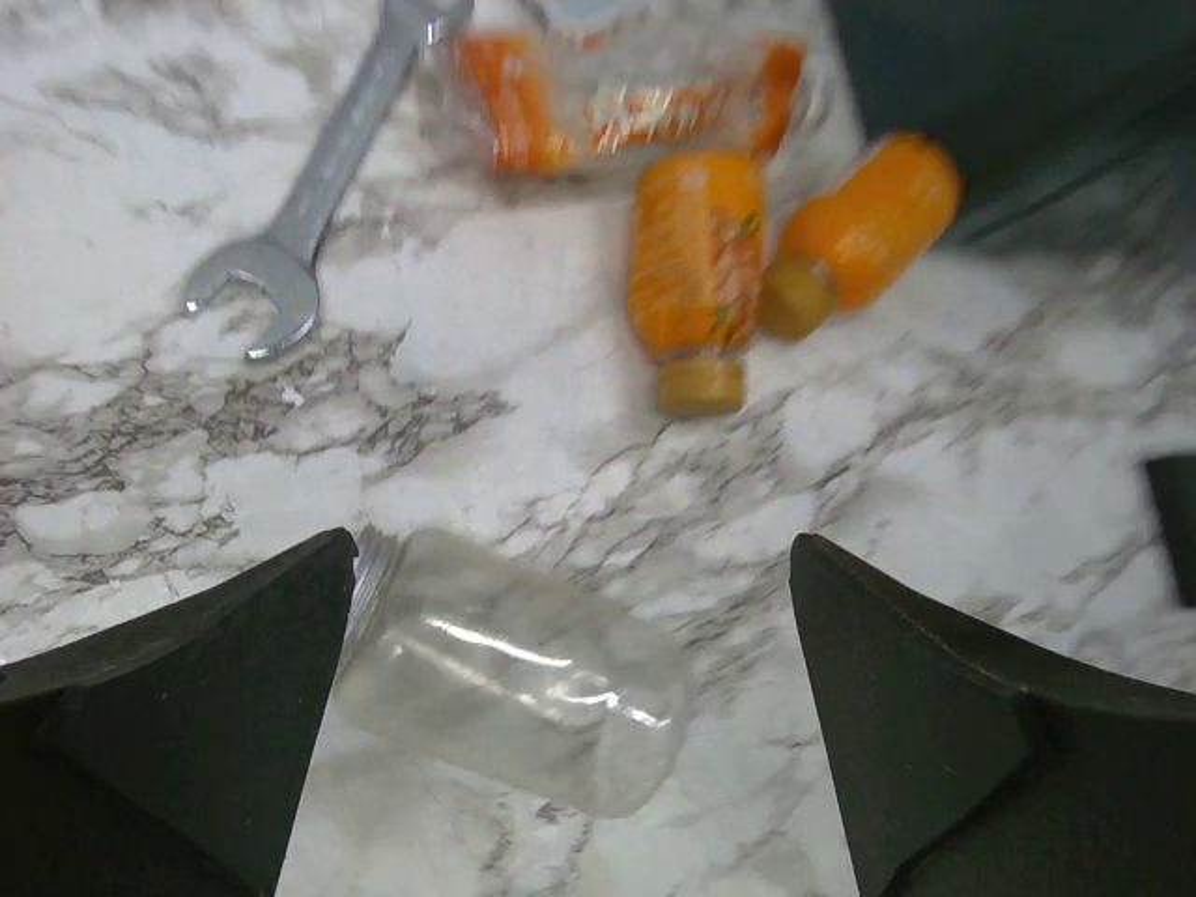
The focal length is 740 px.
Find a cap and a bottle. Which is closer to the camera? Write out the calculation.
Cap: at (696, 387), depth ≈ 32.0 cm
Bottle: at (853, 238), depth ≈ 35.7 cm
Depths: 32.0 < 35.7
Closer: cap
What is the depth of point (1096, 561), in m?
0.448
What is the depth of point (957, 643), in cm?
8.9
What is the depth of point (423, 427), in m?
0.310
